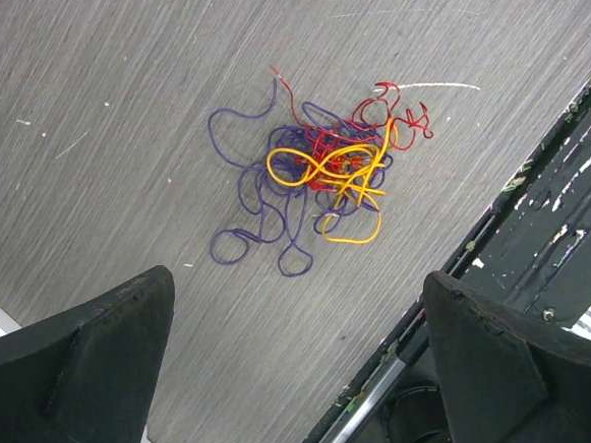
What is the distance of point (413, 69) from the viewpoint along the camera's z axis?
322 mm

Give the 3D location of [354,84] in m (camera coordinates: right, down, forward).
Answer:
(0.044, -0.101, 0.326)

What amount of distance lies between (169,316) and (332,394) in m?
0.272

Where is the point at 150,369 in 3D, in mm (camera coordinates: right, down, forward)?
(-41, 42, 126)

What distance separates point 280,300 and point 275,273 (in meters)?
0.023

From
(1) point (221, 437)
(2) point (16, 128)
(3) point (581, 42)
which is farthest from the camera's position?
(1) point (221, 437)

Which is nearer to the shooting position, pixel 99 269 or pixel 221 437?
pixel 99 269

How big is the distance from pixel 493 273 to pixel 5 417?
0.349m

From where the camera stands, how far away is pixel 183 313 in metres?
0.366

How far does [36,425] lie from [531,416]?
86mm

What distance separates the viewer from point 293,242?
351mm

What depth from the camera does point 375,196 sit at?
342 mm

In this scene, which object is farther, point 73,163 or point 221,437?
point 221,437

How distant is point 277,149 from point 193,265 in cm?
11.7

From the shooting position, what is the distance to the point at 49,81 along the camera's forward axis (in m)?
0.333

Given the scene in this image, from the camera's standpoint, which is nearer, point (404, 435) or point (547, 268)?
point (404, 435)

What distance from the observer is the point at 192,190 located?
34.6 cm

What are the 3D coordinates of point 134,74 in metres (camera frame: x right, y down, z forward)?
(-0.120, -0.110, 0.330)

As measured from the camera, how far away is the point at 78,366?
8.6 centimetres

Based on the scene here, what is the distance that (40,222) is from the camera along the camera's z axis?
1.165ft

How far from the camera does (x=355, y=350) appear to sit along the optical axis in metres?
0.368

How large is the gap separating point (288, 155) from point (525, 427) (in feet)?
0.908

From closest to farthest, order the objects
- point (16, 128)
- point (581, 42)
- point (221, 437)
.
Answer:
point (581, 42)
point (16, 128)
point (221, 437)
